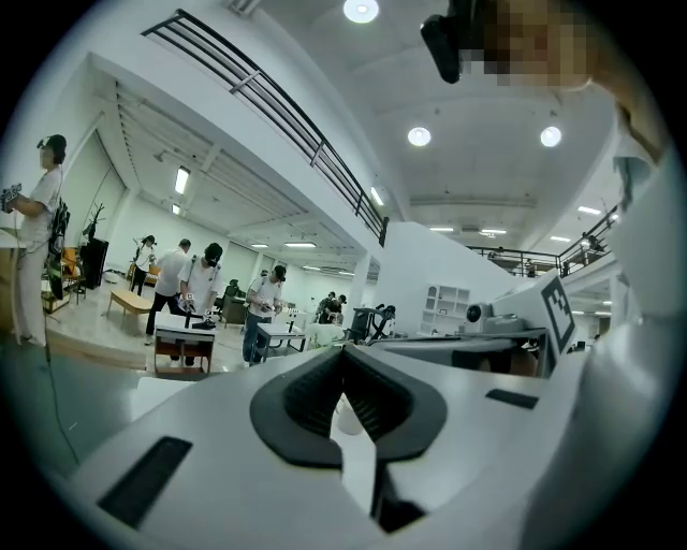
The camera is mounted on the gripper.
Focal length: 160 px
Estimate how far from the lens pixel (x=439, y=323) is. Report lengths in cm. 319.4 centimetres.
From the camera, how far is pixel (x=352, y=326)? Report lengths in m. 2.888 metres.
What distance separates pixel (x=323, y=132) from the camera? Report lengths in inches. 102.5 inches.
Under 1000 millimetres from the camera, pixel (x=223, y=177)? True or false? False.
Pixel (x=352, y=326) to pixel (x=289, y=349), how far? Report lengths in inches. 46.9 inches.
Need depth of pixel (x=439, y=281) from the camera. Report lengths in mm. 3483 millimetres.
